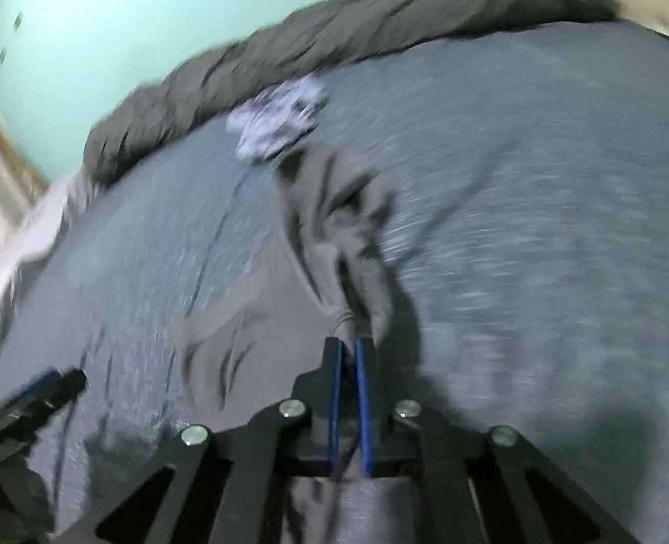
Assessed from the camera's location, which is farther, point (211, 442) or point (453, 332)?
point (453, 332)

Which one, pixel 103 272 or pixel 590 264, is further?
pixel 103 272

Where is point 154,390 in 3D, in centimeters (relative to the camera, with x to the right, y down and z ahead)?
(-15.8, 10.3, 22.8)

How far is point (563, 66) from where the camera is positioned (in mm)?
322

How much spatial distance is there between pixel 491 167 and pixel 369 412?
24.2 cm

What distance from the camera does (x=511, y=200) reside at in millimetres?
207

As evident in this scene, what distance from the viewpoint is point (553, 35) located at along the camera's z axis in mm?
406

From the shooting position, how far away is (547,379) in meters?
0.13

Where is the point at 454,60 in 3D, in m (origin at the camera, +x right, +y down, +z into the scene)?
(0.219, -0.394, 0.459)

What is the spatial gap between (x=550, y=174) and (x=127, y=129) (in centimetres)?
109.2

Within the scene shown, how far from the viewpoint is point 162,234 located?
408mm

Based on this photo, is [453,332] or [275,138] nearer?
[453,332]

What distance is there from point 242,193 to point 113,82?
1.21 m

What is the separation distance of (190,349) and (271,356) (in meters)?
0.08

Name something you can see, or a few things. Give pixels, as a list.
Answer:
- grey garment (337, 224)

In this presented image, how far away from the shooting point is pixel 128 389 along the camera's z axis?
24.0 cm

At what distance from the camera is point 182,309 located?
0.28m

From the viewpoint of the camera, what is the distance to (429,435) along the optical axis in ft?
0.21
